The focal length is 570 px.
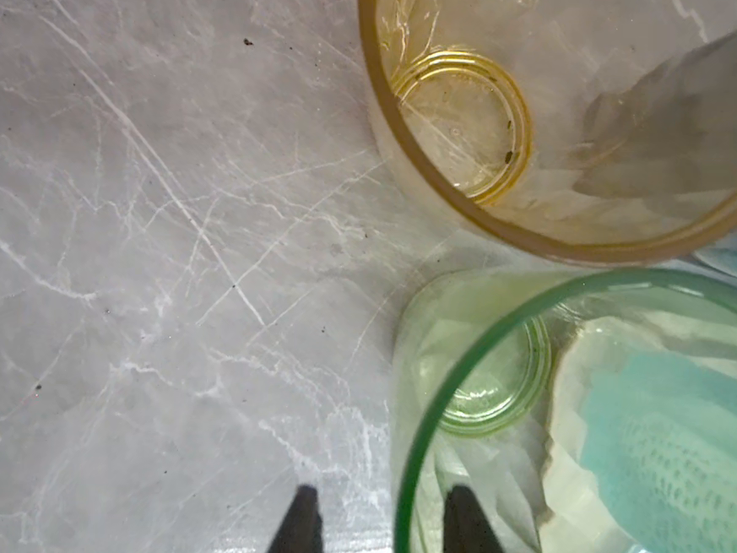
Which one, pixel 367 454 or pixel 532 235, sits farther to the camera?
pixel 367 454

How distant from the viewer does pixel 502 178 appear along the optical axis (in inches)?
9.02

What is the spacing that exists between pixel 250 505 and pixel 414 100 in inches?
6.44

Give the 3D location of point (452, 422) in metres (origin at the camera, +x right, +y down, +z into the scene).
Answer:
(0.034, 0.053, 0.236)

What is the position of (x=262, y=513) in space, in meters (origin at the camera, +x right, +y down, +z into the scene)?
(-0.041, 0.085, 0.239)

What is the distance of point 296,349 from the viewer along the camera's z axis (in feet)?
0.767

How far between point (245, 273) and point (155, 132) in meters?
0.063

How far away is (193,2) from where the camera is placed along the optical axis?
0.220m

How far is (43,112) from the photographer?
8.75 inches

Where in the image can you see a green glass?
[638, 490]

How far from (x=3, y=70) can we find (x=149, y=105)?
5.8 cm

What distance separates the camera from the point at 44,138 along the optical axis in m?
0.223

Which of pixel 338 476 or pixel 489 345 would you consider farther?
pixel 338 476

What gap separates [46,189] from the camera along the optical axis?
0.225 meters

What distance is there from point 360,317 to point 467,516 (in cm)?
14.7

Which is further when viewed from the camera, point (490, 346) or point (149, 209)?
point (149, 209)

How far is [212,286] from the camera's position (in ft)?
0.756

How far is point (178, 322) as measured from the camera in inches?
9.10
